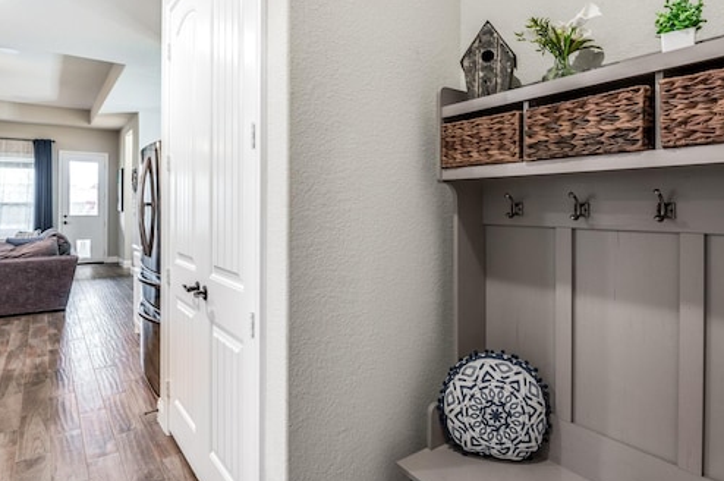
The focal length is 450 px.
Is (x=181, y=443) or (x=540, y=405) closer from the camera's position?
(x=540, y=405)

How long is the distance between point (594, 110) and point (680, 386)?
73 centimetres

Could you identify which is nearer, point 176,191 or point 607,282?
point 607,282

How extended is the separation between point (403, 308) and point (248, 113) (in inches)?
33.1

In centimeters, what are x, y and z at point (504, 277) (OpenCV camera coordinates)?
(50, 13, 161)

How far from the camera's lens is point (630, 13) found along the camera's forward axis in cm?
126

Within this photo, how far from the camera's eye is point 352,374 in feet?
4.71

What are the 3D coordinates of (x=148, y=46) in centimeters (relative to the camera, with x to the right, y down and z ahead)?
(-204, -186, 421)

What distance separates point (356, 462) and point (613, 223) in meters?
1.05

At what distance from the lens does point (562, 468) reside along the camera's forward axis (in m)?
1.42

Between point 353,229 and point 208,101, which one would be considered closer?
point 353,229

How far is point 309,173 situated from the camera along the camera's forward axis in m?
1.32

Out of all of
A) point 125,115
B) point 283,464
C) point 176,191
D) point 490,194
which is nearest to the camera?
point 283,464

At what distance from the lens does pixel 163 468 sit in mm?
2194

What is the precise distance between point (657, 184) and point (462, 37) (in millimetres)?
912

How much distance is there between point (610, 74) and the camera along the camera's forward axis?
3.53 feet

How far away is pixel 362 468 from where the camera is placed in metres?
1.46

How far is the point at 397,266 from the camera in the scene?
155cm

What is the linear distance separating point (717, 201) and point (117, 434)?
2.87m

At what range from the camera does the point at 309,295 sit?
133 cm

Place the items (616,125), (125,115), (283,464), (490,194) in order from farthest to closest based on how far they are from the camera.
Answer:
(125,115) → (490,194) → (283,464) → (616,125)

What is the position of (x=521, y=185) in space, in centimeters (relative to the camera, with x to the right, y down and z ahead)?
(54, -19, 154)

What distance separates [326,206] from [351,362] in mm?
499
